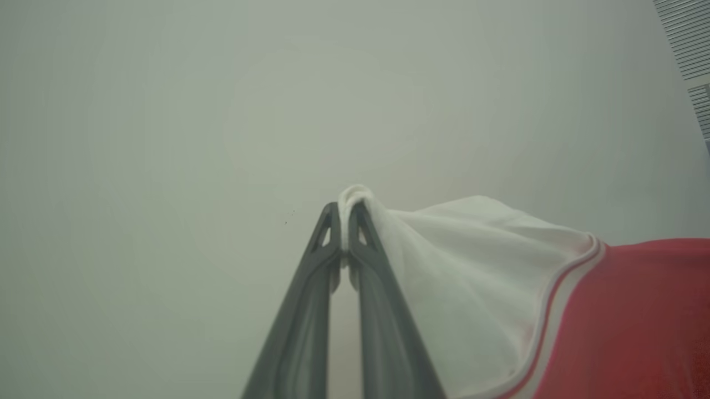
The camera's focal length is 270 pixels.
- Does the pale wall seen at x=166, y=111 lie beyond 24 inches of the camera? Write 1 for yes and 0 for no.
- 0
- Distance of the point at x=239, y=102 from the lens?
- 15 inches
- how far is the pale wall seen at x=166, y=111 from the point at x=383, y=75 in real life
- 12 inches
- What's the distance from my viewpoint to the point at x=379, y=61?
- 16 inches
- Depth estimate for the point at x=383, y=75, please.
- 16 inches
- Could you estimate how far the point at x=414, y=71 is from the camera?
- 17 inches
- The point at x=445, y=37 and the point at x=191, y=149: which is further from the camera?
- The point at x=445, y=37
